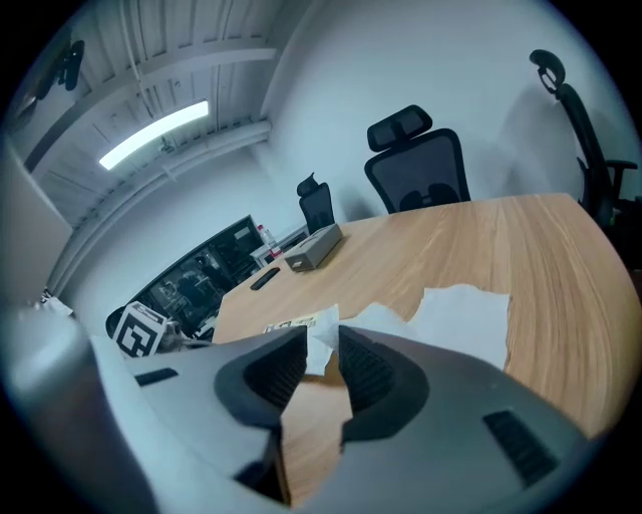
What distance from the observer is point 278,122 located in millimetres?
1788

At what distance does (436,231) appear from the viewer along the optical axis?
0.32 metres

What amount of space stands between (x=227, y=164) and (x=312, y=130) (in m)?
1.74

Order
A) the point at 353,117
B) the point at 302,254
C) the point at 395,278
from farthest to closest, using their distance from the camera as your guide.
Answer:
the point at 353,117 > the point at 302,254 > the point at 395,278

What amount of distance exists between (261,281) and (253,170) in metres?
2.68

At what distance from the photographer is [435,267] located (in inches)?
8.92

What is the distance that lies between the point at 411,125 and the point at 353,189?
105.0 cm

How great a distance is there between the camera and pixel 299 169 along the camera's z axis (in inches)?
80.93

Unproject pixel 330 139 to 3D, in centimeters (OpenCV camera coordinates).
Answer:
(11.3, -125.7, 141.7)

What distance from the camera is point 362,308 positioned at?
0.24 m

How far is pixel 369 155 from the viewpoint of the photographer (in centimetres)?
124.8

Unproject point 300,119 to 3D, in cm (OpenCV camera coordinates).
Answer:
(-24.4, -166.8, 151.0)

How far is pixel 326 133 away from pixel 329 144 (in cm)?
12.6

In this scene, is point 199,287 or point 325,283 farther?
point 199,287

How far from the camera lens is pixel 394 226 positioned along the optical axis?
47.4cm

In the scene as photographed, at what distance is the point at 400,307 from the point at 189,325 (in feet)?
9.75

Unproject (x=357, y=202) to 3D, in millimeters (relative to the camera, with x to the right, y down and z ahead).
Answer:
(434, -607, 1683)

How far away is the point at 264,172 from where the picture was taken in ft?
8.46

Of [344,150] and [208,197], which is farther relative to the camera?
[208,197]

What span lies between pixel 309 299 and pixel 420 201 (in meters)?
0.76

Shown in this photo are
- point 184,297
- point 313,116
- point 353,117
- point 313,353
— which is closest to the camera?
point 313,353

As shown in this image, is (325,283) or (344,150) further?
(344,150)

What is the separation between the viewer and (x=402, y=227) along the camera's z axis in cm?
43.6
